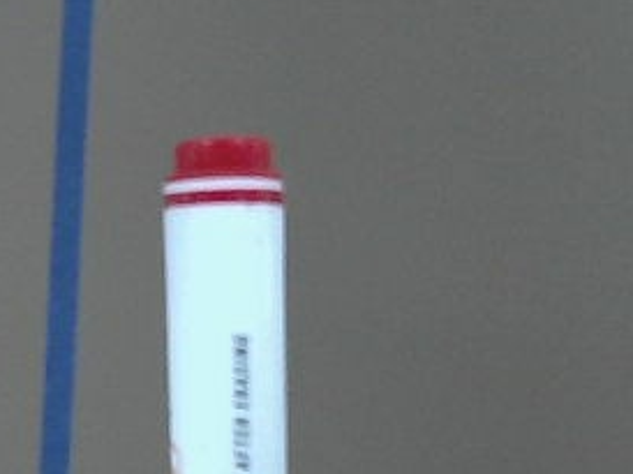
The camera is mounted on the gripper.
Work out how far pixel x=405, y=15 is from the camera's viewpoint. That's 36 cm.
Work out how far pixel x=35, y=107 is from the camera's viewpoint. That's 35 cm.
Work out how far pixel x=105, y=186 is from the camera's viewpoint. That's 35 cm.
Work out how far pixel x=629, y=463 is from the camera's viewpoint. That's 35 cm.
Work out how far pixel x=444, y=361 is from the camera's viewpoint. That's 35 cm.
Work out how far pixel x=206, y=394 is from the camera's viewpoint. That's 12 cm.
